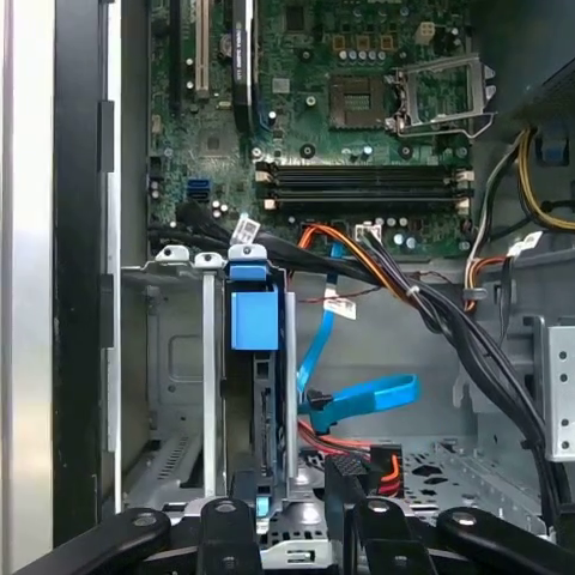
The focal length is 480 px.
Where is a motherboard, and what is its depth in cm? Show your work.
Pixel: (302, 113)
Edges: (151, 126), (469, 130)
Apparent span = sqrt((469 - 151)^2 + (130 - 126)^2) = 318 px
Real span: about 23.6 cm
Depth = focal length * real span / apparent span = 480 * 23.6 / 318 = 35.6 cm
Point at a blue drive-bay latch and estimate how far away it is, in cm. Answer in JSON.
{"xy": [389, 392], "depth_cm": 18.4}
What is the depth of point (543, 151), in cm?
37.1
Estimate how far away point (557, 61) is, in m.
0.267
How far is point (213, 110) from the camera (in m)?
0.361
